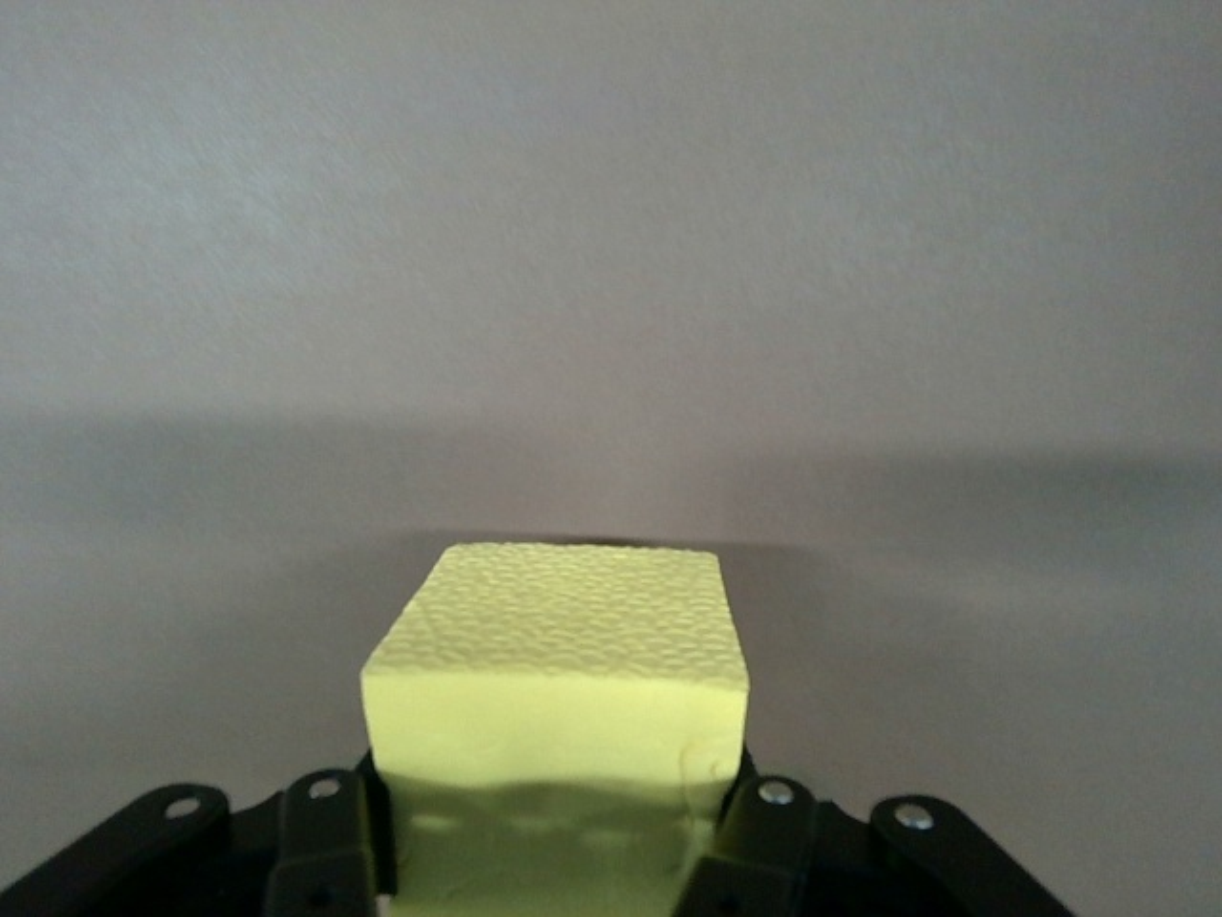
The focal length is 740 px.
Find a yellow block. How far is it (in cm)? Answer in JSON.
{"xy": [554, 688], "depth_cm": 11.2}
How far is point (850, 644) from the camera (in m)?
0.208
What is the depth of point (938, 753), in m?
0.213
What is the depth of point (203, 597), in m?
0.212
